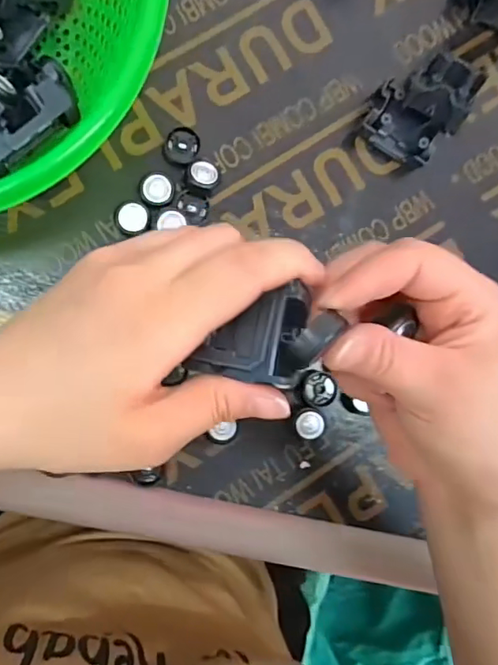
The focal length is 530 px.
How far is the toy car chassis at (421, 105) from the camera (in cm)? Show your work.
Edge pixels: (464, 60), (374, 153)
Actual span ≈ 8.7 cm
Apparent span = √((464 - 374)² + (153 - 60)²) = 129 px
Depth = focal length × actual span / apparent span = 530 × 8.7 / 129 = 35.7 cm
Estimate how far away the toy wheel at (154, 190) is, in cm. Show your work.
Edge pixels: (139, 190), (174, 190)
Actual span ≈ 2.3 cm
Apparent span = 174 - 139 = 35 px
Depth = focal length × actual span / apparent span = 530 × 2.3 / 35 = 34.8 cm
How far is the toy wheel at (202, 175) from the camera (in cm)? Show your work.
Edge pixels: (203, 160), (204, 195)
Actual span ≈ 2.4 cm
Apparent span = √((204 - 203)² + (195 - 160)²) = 35 px
Depth = focal length × actual span / apparent span = 530 × 2.4 / 35 = 36.3 cm
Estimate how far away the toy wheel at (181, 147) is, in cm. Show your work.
Edge pixels: (182, 127), (182, 167)
Actual span ≈ 2.7 cm
Apparent span = 167 - 127 = 40 px
Depth = focal length × actual span / apparent span = 530 × 2.7 / 40 = 35.8 cm
